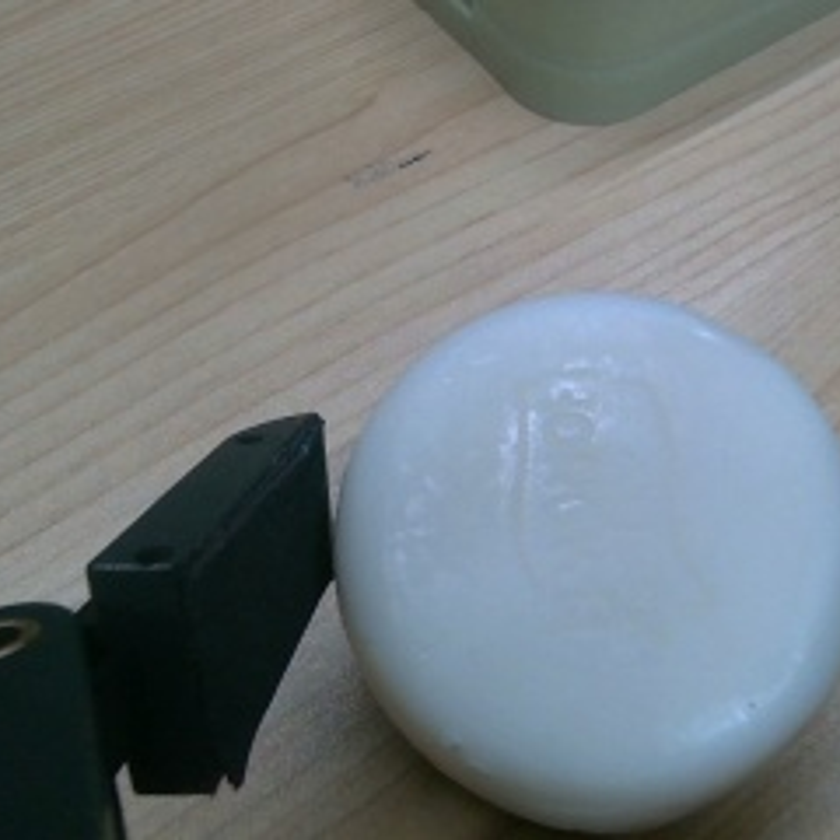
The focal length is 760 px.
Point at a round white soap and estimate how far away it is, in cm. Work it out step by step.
Location: (600, 544)
Endpoints: (412, 741), (783, 369)
Apparent size = sqrt((783 - 412)^2 + (741 - 369)^2) = 525 px
Physical size ≈ 5.6 cm
Distance from the camera = focal length * physical size / apparent size = 760 * 5.6 / 525 = 8.1 cm
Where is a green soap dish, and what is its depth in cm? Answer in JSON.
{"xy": [589, 61], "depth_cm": 14.9}
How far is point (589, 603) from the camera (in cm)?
7.6
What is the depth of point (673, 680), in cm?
7.3
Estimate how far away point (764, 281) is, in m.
0.146
